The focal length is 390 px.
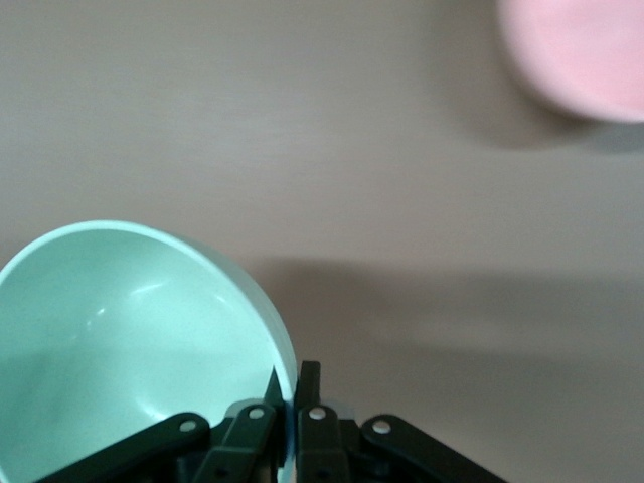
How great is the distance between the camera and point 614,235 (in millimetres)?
252

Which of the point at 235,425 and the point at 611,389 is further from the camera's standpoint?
the point at 611,389

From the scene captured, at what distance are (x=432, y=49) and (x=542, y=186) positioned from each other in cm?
11.6

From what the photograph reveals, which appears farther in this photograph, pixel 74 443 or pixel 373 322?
pixel 373 322

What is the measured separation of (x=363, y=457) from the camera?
0.107 meters

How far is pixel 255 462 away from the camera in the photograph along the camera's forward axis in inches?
3.60

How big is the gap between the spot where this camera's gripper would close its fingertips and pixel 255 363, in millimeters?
27

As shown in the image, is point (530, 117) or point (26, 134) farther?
point (26, 134)

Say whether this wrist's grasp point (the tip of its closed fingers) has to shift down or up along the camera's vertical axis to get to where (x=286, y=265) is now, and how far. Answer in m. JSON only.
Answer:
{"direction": "up", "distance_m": 0.044}

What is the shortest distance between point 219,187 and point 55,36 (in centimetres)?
17.0

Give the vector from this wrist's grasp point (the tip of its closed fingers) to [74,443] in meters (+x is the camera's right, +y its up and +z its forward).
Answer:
(-0.101, -0.030, 0.009)

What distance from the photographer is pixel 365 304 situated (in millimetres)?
279

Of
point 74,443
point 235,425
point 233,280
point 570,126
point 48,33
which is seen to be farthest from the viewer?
point 48,33

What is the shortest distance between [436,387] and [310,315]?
10.4cm

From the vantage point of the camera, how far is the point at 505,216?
10.22 inches

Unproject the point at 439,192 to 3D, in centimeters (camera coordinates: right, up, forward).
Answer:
(7.8, 3.4, 26.4)

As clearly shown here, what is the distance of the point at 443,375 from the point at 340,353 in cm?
7.5

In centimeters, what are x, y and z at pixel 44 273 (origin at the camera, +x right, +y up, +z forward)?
(-11.2, -1.2, 15.4)

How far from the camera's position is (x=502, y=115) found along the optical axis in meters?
0.252

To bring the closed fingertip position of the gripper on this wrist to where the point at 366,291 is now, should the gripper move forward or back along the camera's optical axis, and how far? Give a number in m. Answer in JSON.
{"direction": "forward", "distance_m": 0.114}

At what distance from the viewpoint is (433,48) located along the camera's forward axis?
0.254 m

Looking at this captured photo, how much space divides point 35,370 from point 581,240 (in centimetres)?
31.2

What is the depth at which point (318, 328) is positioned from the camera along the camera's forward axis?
0.937 ft

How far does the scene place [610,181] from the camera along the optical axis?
24.8 cm

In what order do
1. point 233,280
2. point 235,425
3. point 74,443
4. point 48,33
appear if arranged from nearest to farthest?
point 235,425 < point 233,280 < point 74,443 < point 48,33

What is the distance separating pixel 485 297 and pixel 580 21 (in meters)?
0.177

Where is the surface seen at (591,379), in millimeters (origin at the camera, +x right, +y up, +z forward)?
(182, -93, 262)
